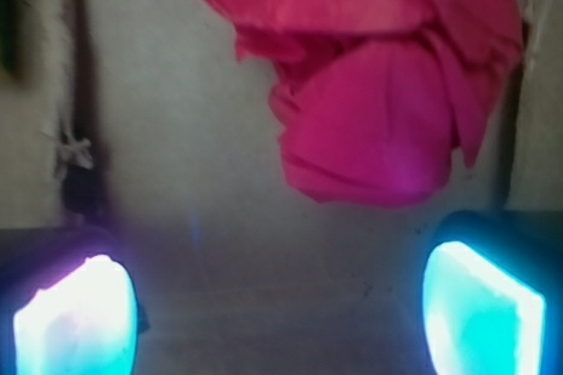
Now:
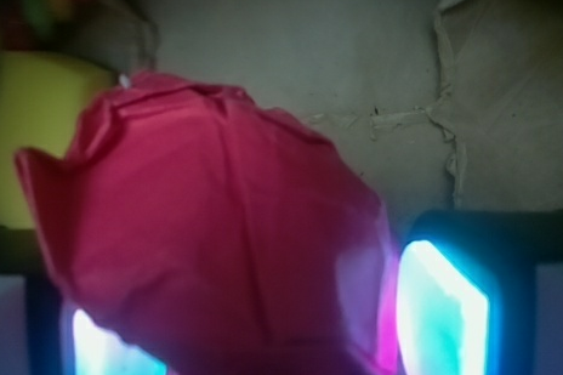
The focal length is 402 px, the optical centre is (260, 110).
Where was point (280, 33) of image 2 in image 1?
out of view
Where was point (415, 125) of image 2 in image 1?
out of view
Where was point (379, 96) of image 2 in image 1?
out of view
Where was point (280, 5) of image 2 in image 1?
out of view
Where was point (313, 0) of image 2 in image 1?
out of view
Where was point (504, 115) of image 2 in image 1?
out of view
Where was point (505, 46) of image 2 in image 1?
out of view
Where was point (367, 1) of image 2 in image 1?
out of view
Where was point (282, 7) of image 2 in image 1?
out of view
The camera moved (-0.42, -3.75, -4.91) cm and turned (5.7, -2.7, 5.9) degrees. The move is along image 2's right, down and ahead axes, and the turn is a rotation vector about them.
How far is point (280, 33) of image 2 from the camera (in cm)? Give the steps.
In image 1: out of view, so can't triangulate
Estimated depth ≈ 13.8 cm
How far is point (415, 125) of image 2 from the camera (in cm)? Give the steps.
In image 1: out of view, so can't triangulate
Estimated depth ≈ 13.8 cm
